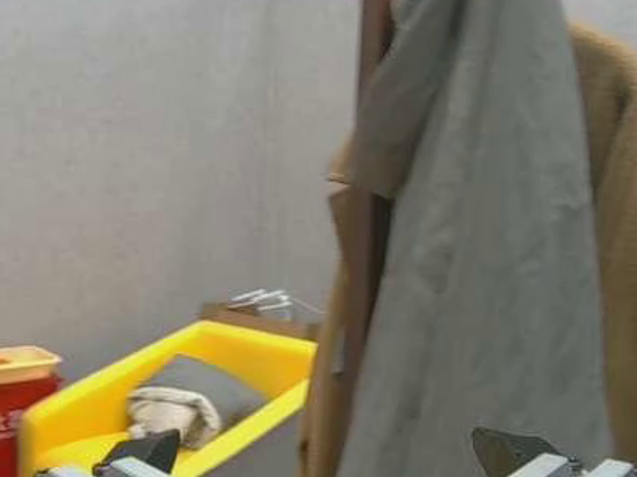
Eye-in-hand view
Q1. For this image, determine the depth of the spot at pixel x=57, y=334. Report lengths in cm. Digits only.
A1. 218.6

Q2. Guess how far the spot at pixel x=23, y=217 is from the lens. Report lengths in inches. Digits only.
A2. 82.3

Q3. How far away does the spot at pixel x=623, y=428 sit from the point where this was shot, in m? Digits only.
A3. 0.371

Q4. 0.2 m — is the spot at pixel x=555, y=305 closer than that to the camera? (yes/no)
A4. no

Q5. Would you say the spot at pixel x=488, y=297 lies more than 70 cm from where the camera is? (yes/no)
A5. no

